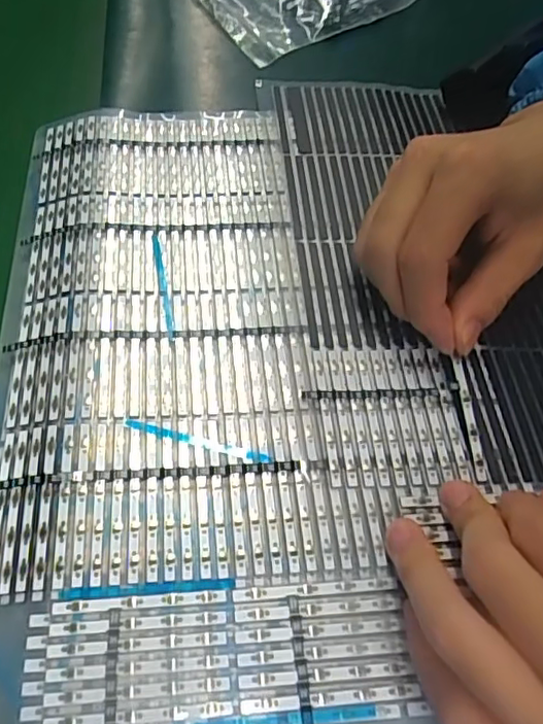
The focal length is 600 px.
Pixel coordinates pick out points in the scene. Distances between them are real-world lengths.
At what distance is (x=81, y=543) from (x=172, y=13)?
0.35 meters

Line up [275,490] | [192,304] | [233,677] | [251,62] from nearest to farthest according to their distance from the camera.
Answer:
[233,677] < [275,490] < [192,304] < [251,62]

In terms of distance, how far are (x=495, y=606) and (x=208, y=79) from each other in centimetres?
32.1

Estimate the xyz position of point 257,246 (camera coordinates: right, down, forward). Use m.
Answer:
(-0.007, -0.059, 0.299)

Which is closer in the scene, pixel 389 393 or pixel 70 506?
pixel 70 506

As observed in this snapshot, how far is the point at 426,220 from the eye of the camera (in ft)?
0.82

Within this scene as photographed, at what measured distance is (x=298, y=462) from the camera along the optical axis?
25.0 centimetres

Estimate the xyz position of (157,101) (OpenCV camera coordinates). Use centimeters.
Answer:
(-7.0, -16.0, 34.8)

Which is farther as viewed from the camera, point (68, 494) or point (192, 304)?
point (192, 304)

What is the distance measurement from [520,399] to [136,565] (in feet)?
0.58

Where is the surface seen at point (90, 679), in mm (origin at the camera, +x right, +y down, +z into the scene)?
(-60, 103, 206)

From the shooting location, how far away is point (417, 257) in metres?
0.25

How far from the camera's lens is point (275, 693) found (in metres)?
0.21

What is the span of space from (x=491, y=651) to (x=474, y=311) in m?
0.13

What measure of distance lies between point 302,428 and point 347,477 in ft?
0.09

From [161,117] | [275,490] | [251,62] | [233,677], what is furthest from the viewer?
[251,62]

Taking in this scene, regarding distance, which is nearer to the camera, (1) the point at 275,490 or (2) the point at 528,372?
(1) the point at 275,490

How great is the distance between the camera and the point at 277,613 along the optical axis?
0.737ft

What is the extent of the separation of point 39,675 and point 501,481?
18.5 centimetres

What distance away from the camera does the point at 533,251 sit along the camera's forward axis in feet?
0.89

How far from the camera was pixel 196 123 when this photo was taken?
0.34 metres

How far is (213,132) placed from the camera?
335 millimetres

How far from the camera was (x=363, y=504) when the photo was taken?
0.806 feet
